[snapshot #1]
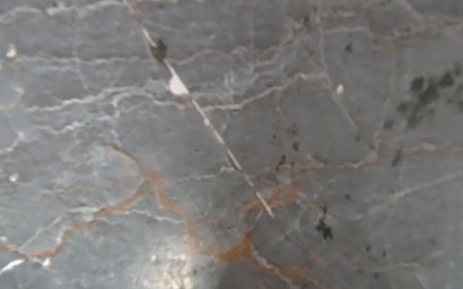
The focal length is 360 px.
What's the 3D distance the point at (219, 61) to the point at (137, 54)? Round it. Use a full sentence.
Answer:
The straight-line distance between the point at (219, 61) and the point at (137, 54) is 2 cm.
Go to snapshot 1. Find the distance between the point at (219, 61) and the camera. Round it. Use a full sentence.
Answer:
Judging by eye, the point at (219, 61) is 8 cm from the camera.
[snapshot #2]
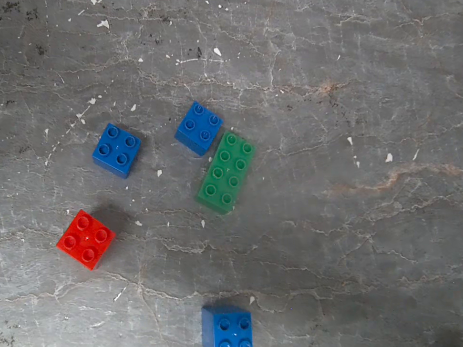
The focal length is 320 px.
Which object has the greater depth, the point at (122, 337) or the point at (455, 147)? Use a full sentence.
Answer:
Comparing the point at (122, 337) with the point at (455, 147), the object at greater depth is the point at (455, 147).
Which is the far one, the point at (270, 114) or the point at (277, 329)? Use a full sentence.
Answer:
Of the point at (270, 114) and the point at (277, 329), the more distant from the viewpoint is the point at (270, 114).
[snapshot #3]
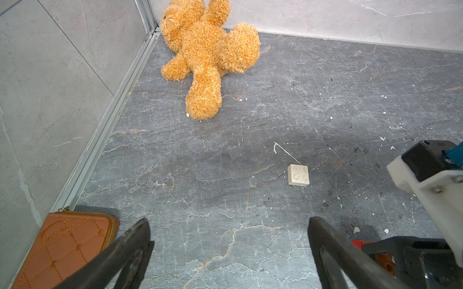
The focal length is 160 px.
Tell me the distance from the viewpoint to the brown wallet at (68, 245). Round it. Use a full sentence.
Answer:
From where the picture was taken, the brown wallet at (68, 245) is about 22 cm away.
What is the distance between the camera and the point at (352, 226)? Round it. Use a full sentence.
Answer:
Measured from the camera, the point at (352, 226) is 27 cm away.
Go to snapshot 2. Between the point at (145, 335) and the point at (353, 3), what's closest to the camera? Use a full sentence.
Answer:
Weighing the point at (145, 335) against the point at (353, 3) for camera distance, the nearer is the point at (145, 335).
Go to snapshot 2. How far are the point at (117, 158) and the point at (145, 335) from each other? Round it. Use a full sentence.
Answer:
The 3D distance between the point at (117, 158) and the point at (145, 335) comes to 14 cm.
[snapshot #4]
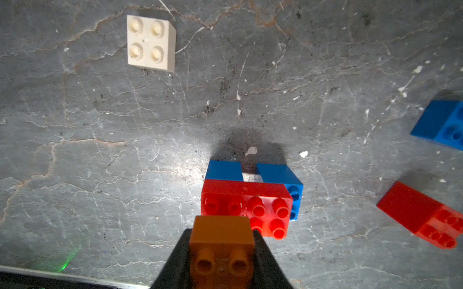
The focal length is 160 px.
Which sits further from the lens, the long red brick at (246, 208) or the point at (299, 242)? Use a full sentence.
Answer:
Of the pair the point at (299, 242) and the long red brick at (246, 208), the one farther out is the point at (299, 242).
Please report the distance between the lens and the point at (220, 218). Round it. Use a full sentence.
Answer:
The depth of the point at (220, 218) is 9 cm.
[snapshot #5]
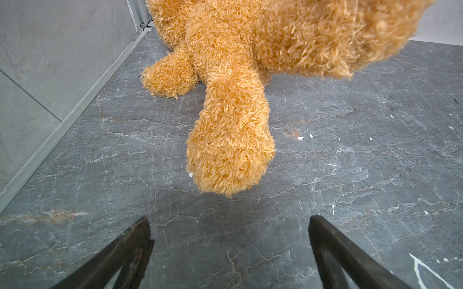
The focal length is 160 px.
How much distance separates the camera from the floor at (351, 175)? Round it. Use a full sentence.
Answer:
The estimated depth of the floor at (351, 175) from the camera is 17 cm.
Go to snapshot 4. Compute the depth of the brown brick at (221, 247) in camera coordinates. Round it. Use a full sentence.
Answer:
The estimated depth of the brown brick at (221, 247) from the camera is 8 cm.
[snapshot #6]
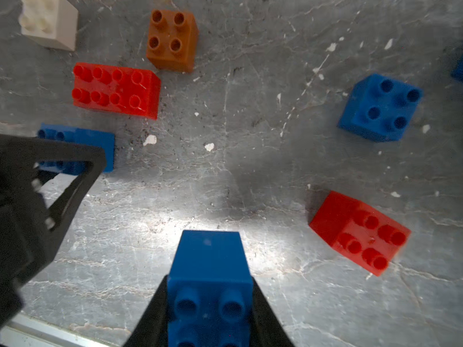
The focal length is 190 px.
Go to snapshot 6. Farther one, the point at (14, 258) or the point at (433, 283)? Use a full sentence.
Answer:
Between the point at (14, 258) and the point at (433, 283), the one lying at greater depth is the point at (433, 283).
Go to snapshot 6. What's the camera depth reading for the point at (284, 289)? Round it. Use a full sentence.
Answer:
Along the camera's viewing axis, the point at (284, 289) is 17 cm out.
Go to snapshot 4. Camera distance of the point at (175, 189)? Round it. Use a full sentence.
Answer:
The distance from the camera to the point at (175, 189) is 18 cm.
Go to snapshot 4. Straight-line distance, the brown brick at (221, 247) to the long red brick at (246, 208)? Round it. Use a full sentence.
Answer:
The estimated distance from the long red brick at (246, 208) to the brown brick at (221, 247) is 4 cm.
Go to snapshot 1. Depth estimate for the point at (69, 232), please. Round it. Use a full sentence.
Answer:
The estimated depth of the point at (69, 232) from the camera is 10 cm.
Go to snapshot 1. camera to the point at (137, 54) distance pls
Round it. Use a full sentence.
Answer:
The point at (137, 54) lies at roughly 9 cm from the camera.
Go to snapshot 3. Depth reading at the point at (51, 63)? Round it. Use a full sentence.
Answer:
The point at (51, 63) has a depth from the camera of 29 cm.
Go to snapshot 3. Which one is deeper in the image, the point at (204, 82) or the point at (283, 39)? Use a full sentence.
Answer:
Between the point at (283, 39) and the point at (204, 82), the greater distance from the camera belongs to the point at (283, 39).
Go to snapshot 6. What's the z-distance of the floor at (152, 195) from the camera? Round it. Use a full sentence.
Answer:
From the lens, the floor at (152, 195) is about 17 cm away.
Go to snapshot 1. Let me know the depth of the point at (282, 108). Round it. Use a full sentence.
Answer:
The photo places the point at (282, 108) at a depth of 8 cm.
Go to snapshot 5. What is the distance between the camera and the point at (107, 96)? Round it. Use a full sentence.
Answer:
Judging by eye, the point at (107, 96) is 22 cm from the camera.
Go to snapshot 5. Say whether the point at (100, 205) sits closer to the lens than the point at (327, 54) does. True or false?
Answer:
False.
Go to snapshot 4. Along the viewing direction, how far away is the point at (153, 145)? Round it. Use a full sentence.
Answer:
Seen from the camera, the point at (153, 145) lies at a depth of 16 cm.
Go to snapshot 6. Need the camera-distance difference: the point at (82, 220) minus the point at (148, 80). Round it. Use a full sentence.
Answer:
The depth gap between the point at (148, 80) and the farther point at (82, 220) is 3 cm.
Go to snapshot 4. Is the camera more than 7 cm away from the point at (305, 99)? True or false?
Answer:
True.
